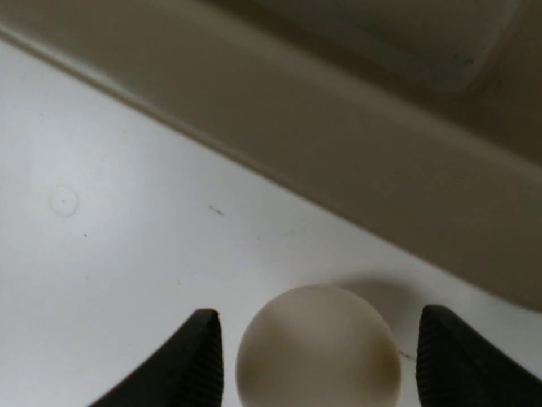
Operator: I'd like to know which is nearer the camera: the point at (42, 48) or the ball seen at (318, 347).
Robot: ball seen at (318, 347)
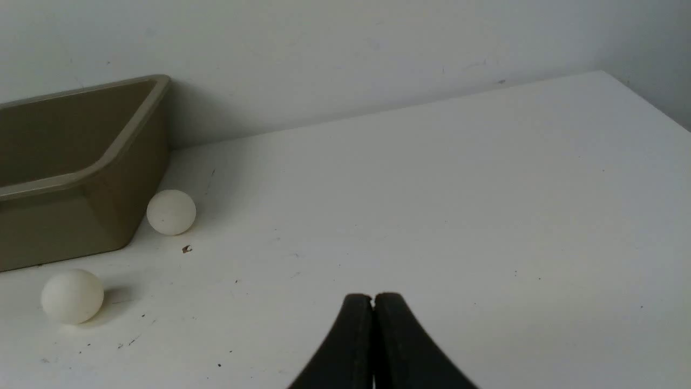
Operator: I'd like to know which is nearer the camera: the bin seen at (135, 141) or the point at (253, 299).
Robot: point at (253, 299)
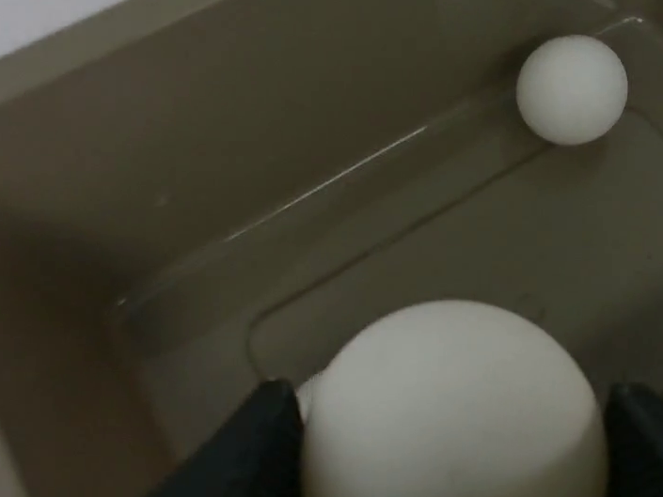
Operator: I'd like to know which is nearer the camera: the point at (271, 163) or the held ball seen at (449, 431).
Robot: held ball seen at (449, 431)
